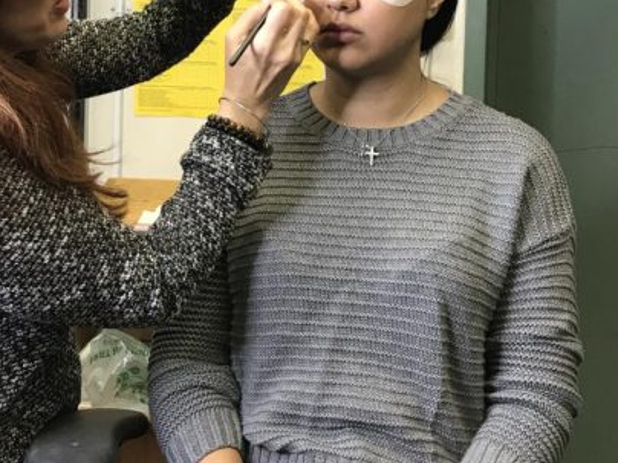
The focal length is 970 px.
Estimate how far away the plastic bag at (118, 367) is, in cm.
185.1
